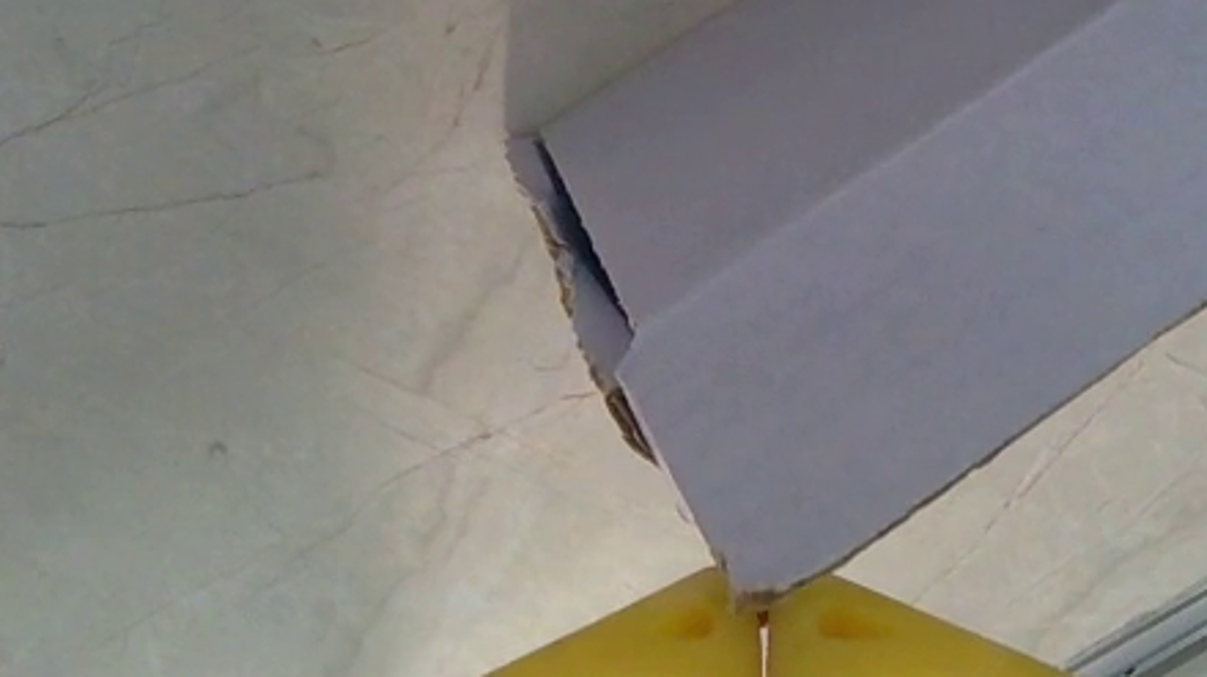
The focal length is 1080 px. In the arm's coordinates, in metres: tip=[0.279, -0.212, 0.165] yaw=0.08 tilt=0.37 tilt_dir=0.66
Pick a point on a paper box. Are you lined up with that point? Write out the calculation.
Paper box: pixel (1076, 135)
Where the gripper would land: (545, 221)
Error right in the image: about 0.028 m
Error up in the image: about 0.042 m
Image right, in the arm's axes = (cos(yaw), sin(yaw)) = (cos(0.08), sin(0.08)) = (0.997, 0.080)
Image up, in the arm's axes = (-sin(yaw), cos(yaw)) = (-0.080, 0.997)
Move = error right * image right + error up * image up = 0.028 * (0.997, 0.080) + 0.042 * (-0.080, 0.997) = (0.025, 0.044) m
Target = tip + move = (0.279, -0.212) + (0.025, 0.044) = (0.304, -0.168) m
Distance to move = sqrt(0.025^2 + 0.044^2) = 0.051 m
Lined up (within 0.02 m)? 0.051 >= 0.02, so no
